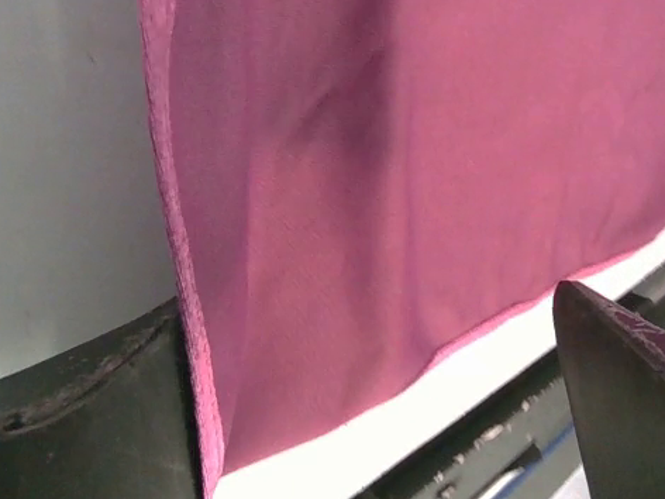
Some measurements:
- How far forward until the jaws are level with the cloth at 443,51? Use centimetres.
- 8.3 cm
- Would the gripper have to move left or right to meet the cloth at 443,51?
- Right
